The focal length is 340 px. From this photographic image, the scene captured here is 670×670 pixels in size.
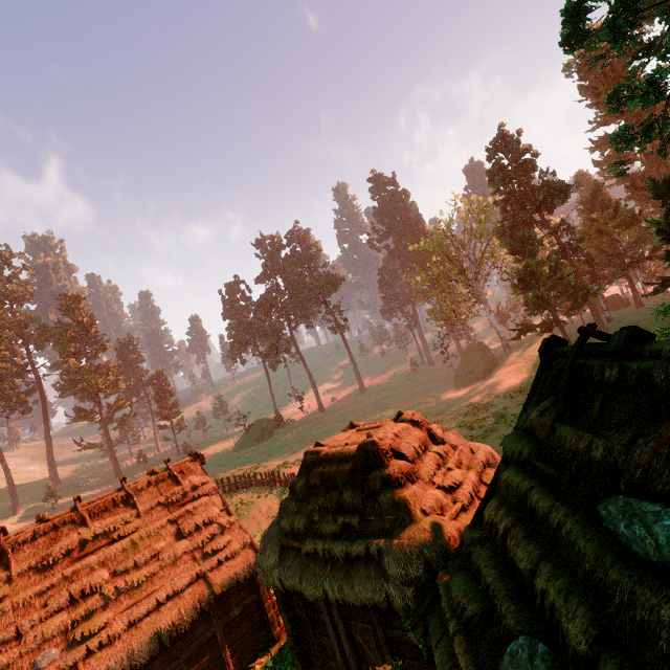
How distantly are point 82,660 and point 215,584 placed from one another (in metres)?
4.05

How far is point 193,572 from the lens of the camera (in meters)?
12.9

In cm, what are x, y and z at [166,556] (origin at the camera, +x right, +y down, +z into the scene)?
(-659, 868, 1313)

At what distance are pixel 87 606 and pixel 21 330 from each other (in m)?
64.4

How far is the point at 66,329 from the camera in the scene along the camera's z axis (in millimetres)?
55031

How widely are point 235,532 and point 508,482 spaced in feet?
42.3

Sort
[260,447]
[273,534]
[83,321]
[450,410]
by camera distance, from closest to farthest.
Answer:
1. [273,534]
2. [450,410]
3. [260,447]
4. [83,321]

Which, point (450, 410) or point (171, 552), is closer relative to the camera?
point (171, 552)

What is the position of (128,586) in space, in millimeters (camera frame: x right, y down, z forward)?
(-7440, 9060, 12055)

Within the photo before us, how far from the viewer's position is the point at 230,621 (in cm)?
1306

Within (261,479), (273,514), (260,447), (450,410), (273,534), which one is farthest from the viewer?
(260,447)

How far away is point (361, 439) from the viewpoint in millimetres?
11188

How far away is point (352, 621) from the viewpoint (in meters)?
9.49

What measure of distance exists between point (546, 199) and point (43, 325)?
243 feet

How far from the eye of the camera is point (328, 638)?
394 inches

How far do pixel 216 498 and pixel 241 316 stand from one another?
2192 inches

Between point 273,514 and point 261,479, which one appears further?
point 261,479

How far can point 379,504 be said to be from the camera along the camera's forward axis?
9.09 m

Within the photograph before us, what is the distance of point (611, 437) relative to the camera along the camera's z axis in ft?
14.5

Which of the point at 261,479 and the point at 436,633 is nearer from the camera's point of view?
the point at 436,633

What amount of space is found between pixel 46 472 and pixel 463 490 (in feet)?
283

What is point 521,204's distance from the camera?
35.3 meters

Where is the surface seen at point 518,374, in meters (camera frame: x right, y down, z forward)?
(21.23, 4.54, 38.72)
